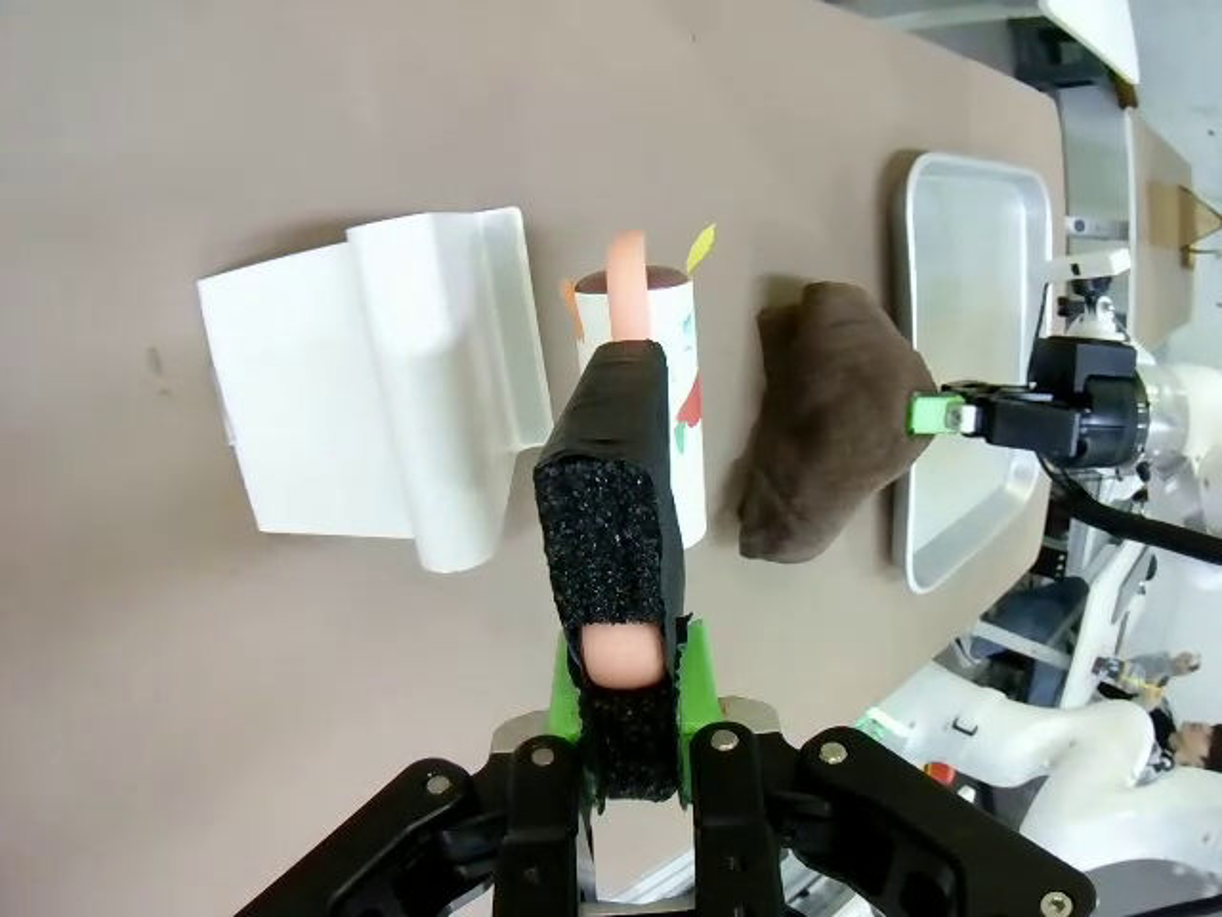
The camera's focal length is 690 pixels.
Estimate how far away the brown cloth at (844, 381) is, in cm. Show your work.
Real size ~ 15.6 cm
Opposite edges: (828, 546), (854, 287)
Size in the image = sqrt((854 - 828)**2 + (546 - 287)**2) = 260 px
Depth = focal length * real size / size in the image = 690 * 15.6 / 260 = 41.4 cm
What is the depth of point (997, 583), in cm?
77.1
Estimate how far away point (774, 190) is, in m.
0.381
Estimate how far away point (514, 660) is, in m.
0.349
